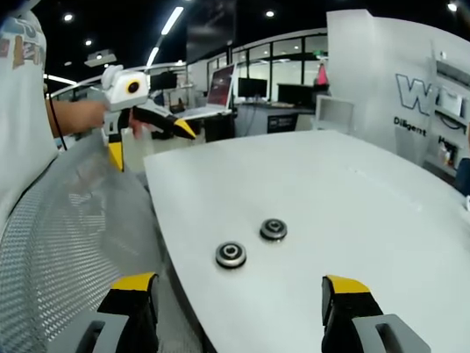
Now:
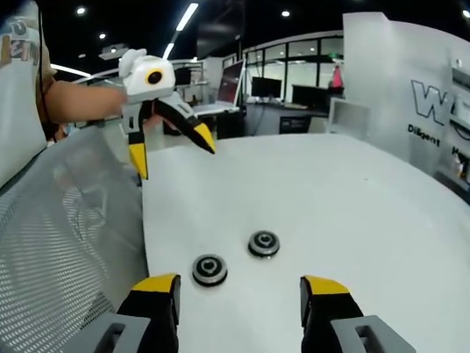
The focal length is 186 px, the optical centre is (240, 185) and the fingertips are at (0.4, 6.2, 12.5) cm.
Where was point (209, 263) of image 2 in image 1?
[230, 249]
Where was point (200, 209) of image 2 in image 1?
[210, 204]
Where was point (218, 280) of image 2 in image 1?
[239, 262]
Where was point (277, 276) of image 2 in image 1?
[289, 258]
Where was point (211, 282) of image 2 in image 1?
[234, 265]
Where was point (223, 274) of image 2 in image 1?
[243, 257]
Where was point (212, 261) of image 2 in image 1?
[233, 246]
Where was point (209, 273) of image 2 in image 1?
[231, 257]
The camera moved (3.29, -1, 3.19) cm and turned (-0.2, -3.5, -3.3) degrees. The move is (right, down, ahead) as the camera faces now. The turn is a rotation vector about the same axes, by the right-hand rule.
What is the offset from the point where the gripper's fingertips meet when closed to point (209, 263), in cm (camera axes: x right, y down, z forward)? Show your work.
Match in image 1: (230, 249)
Lens distortion: small
With the camera's turn undone = (230, 249) rotated by (0.2, 3.5, 3.3) degrees = (238, 248)
Parallax in x = 238 - 209 = 29 px
Pixels from centre = 238 - 240 = -2 px
Depth = (focal length * move right - pixels from centre * move ahead) / parallax = (186 * 3.29 - (-2) * 3.19) / 29 = (611.94 - (-6.38)) / 29 = 618.32 / 29 = 21.3 cm
Right of the camera ≈ -3.9 cm
Down from the camera ≈ 9.7 cm
Offset = (right, down, depth) - fingertips = (-3.9, 9.7, 21.3) - (0.4, 6.2, 12.5) = (-4.3, 3.5, 8.8) cm
Between the fingers? no
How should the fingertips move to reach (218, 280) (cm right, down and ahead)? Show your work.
Match in image 1: (239, 262)
Lens distortion: too large to triangulate
Estimated depth ≈ 19.3 cm
Right of the camera ≈ -2.6 cm
Down from the camera ≈ 10.9 cm
Offset = (right, down, depth) - fingertips = (-2.6, 10.9, 19.3) - (0.4, 6.2, 12.5) = (-3.0, 4.7, 6.8) cm
Between the fingers? no
